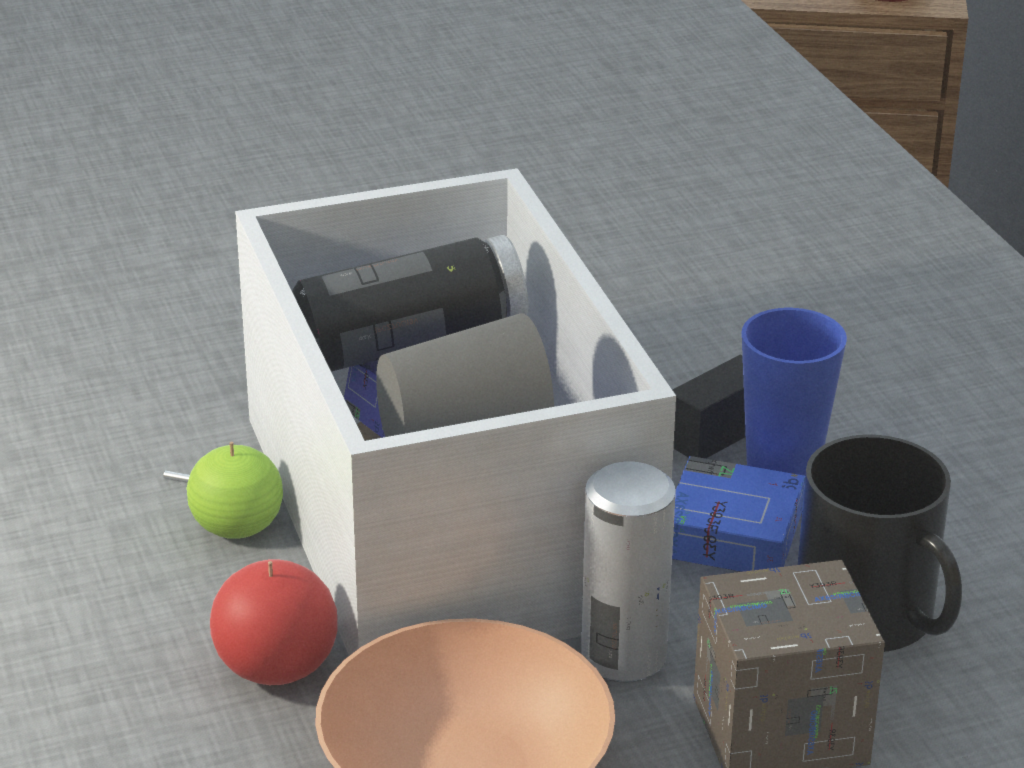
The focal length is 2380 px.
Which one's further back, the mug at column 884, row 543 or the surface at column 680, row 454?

The surface at column 680, row 454

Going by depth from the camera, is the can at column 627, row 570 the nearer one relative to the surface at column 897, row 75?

Yes

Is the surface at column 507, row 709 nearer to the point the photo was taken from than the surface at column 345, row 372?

Yes

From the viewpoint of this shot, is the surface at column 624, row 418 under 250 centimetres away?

Yes

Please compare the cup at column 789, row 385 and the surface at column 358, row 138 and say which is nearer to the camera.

The cup at column 789, row 385

